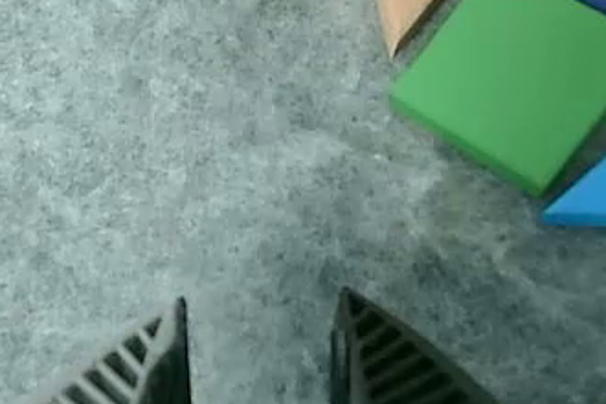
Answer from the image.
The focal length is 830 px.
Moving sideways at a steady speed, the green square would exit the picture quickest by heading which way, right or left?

Right.

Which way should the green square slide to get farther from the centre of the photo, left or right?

Right.

